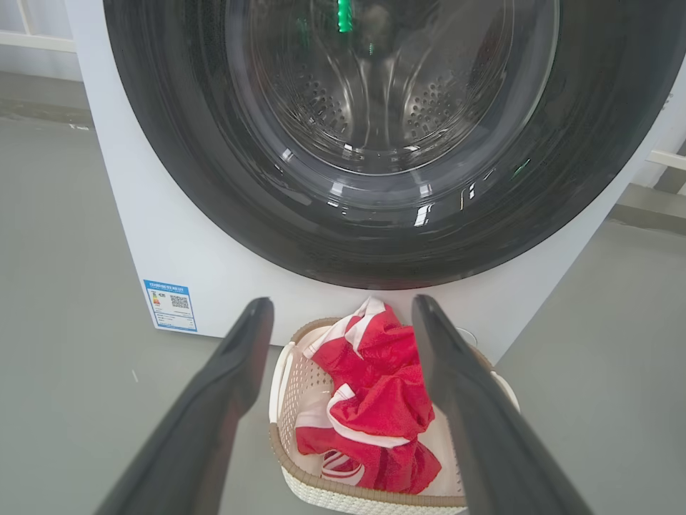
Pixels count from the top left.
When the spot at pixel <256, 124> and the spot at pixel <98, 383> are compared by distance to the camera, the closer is the spot at pixel <256, 124>.
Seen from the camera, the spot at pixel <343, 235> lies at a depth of 41.2 cm.
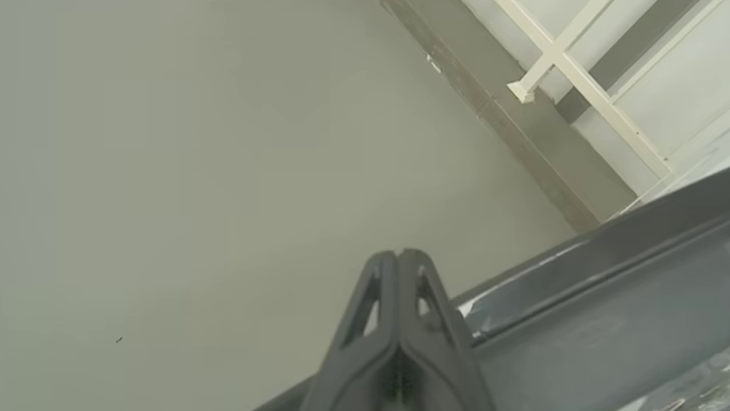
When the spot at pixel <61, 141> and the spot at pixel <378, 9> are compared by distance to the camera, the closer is the spot at pixel <61, 141>.
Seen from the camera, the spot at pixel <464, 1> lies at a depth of 152.7 cm.
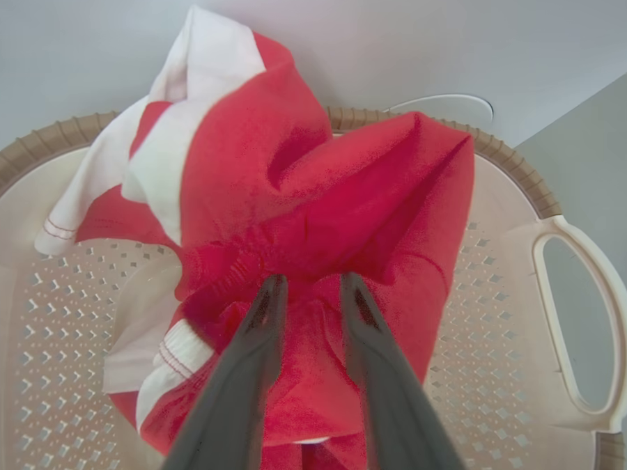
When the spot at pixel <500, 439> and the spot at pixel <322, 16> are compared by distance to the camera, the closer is the spot at pixel <322, 16>.
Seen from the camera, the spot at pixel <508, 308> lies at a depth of 19.7 cm.
